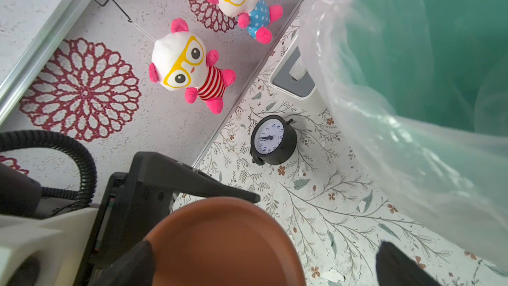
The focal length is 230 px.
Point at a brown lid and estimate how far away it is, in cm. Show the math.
Pixel: (228, 280)
Edges: (156, 266), (301, 266)
Size in the image = 301 − 156 = 145 px
Physical size ≈ 6.0 cm
Distance from the camera = focal length × physical size / size in the image = 230 × 6.0 / 145 = 9.5 cm
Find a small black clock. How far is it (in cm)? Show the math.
Pixel: (274, 140)
Edges: (251, 140), (296, 140)
Size in the image = 296 − 251 = 45 px
Physical size ≈ 9.3 cm
Distance from the camera = focal length × physical size / size in the image = 230 × 9.3 / 45 = 47.5 cm
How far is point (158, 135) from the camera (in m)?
0.614
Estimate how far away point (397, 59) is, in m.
0.171
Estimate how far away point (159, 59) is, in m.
0.463
